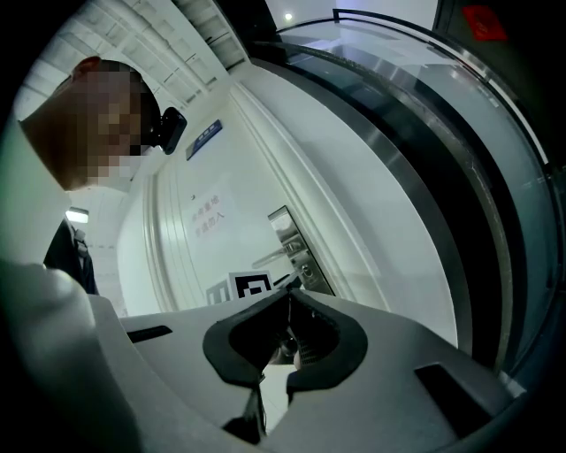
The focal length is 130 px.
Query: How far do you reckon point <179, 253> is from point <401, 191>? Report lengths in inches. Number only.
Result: 35.5
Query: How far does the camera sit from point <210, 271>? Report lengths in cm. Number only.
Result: 47.2
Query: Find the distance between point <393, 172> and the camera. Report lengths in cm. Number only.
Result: 29.0
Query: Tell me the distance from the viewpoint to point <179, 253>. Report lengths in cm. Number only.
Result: 55.2
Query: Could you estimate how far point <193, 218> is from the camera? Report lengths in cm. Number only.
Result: 54.2
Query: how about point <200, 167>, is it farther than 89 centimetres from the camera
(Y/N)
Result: N
